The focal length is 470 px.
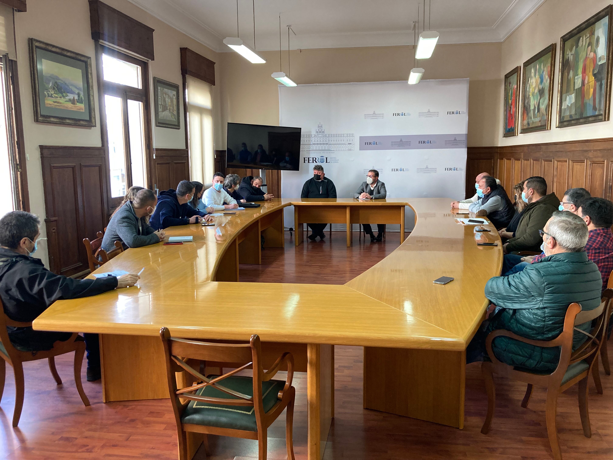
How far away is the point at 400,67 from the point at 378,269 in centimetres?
678

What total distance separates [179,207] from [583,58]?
15.1 feet

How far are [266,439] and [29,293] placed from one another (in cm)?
143

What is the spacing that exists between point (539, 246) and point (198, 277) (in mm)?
3116

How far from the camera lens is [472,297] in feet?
7.96

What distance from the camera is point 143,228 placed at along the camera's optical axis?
4.07m

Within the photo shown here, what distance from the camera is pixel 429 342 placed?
6.15ft

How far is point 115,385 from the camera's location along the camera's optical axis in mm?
2746

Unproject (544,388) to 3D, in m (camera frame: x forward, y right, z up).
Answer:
(2.91, 1.48, -0.98)

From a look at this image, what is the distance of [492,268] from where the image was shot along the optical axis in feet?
10.0

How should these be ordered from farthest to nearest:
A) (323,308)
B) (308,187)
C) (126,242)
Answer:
(308,187)
(126,242)
(323,308)

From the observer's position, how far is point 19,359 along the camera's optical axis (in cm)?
246

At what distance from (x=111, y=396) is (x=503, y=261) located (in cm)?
280

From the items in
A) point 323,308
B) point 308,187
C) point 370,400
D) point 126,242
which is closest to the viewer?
point 323,308

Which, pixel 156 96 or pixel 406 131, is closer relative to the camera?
pixel 156 96

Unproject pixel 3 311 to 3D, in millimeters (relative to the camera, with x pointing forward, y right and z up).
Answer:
(2346, -1514, -409)

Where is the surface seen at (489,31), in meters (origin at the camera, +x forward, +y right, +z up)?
(8.37, 3.25, 3.53)

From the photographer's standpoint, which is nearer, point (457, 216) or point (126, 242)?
point (126, 242)

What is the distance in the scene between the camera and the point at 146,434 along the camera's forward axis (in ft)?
7.98

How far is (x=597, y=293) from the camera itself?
2270mm

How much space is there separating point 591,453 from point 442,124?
6.87 meters

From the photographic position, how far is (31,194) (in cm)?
470

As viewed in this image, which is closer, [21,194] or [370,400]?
[370,400]
